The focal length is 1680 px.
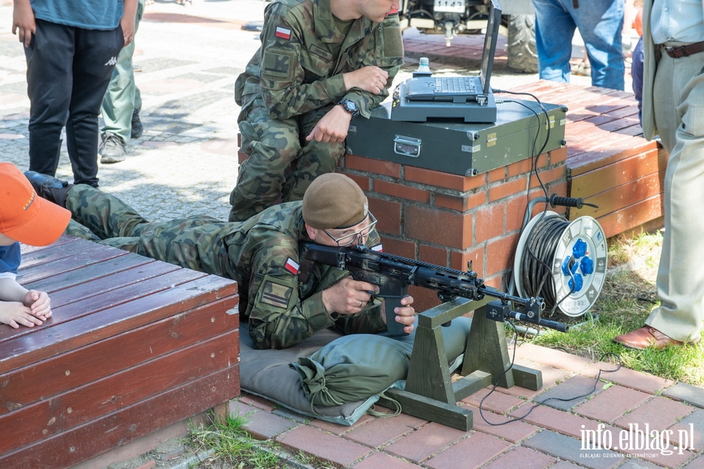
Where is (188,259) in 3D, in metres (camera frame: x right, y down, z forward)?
(-0.73, 0.11, 7.47)

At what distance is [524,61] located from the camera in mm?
19348

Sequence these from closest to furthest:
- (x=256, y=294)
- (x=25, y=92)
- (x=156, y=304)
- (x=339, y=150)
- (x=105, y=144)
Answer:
(x=156, y=304)
(x=256, y=294)
(x=339, y=150)
(x=105, y=144)
(x=25, y=92)

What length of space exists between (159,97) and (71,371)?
12.6 m

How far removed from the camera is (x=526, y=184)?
7963 millimetres

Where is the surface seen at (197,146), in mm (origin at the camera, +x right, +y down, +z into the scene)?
(-1283, -734, 13920)

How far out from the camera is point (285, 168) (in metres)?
8.27

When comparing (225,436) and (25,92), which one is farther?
(25,92)

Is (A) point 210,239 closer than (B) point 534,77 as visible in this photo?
Yes

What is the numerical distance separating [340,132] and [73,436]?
314 cm

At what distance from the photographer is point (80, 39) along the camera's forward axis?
31.2ft

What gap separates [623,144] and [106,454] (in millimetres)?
4790

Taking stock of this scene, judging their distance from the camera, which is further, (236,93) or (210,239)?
(236,93)

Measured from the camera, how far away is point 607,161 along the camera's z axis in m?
8.89

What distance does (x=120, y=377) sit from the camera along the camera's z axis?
508 centimetres

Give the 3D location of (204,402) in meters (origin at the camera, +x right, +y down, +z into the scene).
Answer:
(-0.50, 0.57, 5.67)

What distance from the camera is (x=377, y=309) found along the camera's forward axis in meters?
7.08

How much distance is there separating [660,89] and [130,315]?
335cm

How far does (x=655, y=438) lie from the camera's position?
5899 millimetres

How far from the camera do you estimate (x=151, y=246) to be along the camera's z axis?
25.2 feet

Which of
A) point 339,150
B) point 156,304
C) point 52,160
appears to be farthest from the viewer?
point 52,160

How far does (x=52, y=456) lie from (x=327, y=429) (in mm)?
1388

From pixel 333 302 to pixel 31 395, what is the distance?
7.25 ft
